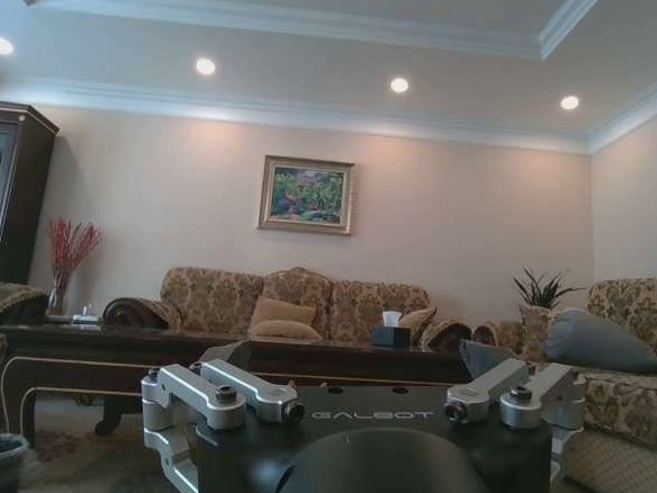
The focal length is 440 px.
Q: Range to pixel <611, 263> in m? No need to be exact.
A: approx. 3.6 meters
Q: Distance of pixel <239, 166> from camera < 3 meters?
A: no
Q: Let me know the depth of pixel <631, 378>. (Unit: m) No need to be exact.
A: approx. 1.5 meters
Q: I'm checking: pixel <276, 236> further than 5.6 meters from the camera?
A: no
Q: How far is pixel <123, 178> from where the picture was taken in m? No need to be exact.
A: approx. 3.7 meters
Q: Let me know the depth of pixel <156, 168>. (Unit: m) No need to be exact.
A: approx. 3.7 meters
